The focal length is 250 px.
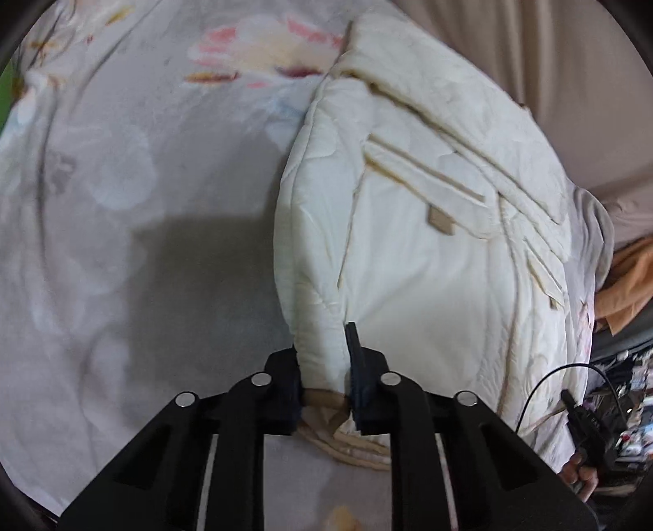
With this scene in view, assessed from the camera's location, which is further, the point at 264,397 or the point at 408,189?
the point at 408,189

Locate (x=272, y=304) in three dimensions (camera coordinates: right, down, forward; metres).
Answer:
(-0.030, 0.022, 0.140)

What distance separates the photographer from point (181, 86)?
14.8cm

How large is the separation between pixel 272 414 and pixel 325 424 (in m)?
0.032

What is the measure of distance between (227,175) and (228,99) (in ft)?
0.257

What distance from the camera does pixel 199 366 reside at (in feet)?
0.376

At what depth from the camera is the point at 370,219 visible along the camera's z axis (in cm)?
17.7

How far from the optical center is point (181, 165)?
136mm

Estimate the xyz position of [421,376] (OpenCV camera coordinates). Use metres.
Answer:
(0.067, 0.078, 0.159)

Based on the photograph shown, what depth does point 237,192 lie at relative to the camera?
0.484 ft

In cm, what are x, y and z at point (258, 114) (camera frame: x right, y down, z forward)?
(-5.3, -11.7, 16.9)

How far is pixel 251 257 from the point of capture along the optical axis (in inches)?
5.56

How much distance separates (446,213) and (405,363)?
0.137 m

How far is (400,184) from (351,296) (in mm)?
111

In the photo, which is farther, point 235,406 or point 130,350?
point 130,350

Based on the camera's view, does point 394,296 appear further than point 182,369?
Yes

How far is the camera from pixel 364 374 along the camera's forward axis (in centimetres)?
7.8

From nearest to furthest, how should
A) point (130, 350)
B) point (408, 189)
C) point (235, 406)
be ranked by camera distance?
point (235, 406)
point (130, 350)
point (408, 189)

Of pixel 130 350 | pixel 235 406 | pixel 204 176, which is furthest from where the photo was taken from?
pixel 204 176

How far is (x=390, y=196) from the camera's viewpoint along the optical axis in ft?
0.632

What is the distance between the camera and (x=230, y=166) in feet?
0.491

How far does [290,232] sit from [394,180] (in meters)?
0.134

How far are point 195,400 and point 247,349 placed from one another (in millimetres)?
65
